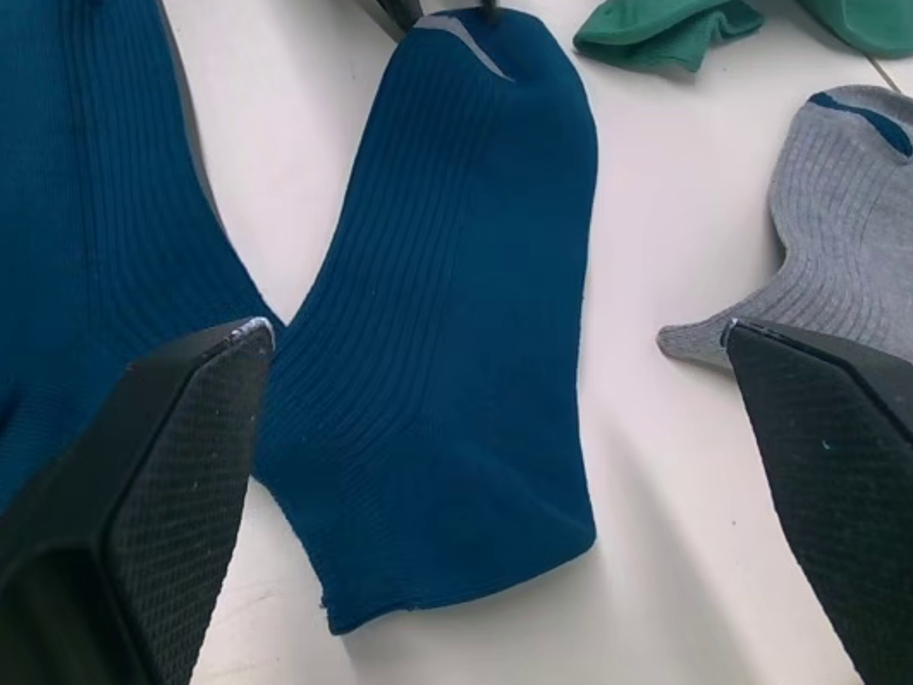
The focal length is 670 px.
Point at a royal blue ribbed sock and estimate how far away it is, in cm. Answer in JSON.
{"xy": [81, 253], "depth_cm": 18.4}
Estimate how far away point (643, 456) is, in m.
0.186
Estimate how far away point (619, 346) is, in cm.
20.1
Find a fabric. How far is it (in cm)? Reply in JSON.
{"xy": [418, 451], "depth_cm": 17.4}
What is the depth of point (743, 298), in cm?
21.6
